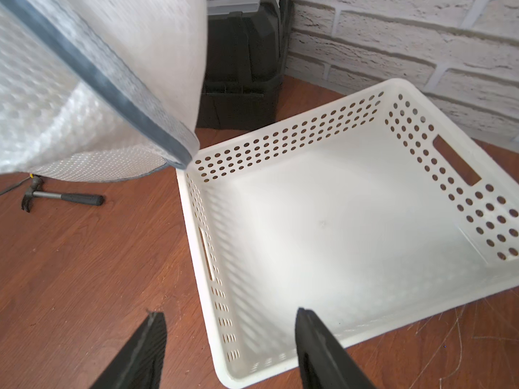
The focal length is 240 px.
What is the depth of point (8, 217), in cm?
45.1
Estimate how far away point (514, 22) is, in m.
0.289
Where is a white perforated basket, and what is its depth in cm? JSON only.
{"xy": [336, 221], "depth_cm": 33.7}
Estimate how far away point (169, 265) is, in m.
0.354
